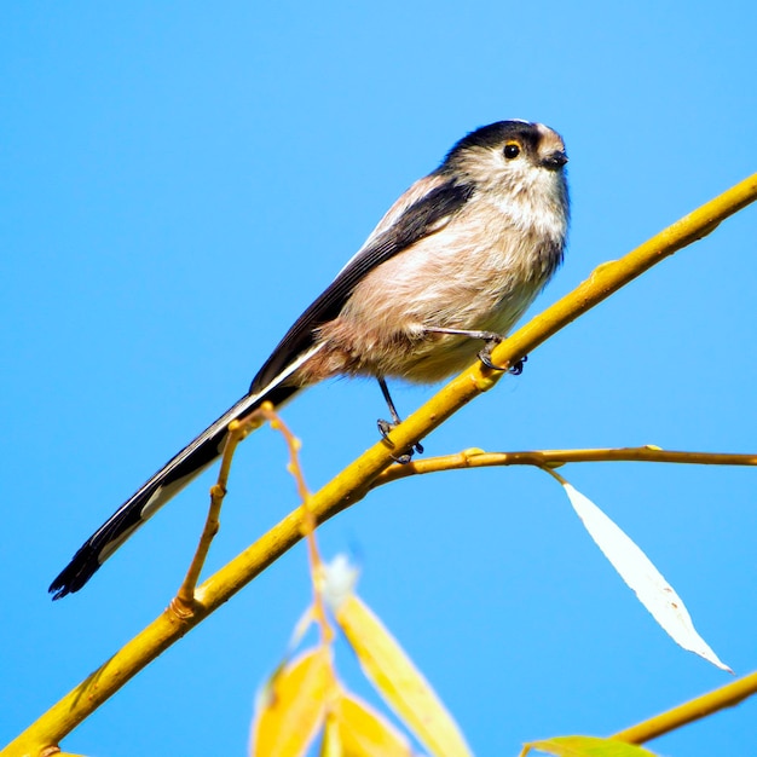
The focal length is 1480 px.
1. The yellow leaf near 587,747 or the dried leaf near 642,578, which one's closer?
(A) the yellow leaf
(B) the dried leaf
A
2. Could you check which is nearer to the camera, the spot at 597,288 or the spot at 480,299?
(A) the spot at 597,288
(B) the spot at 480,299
A
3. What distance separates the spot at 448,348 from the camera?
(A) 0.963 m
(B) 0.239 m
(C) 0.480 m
C
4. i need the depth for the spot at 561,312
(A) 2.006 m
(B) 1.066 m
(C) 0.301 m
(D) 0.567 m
C
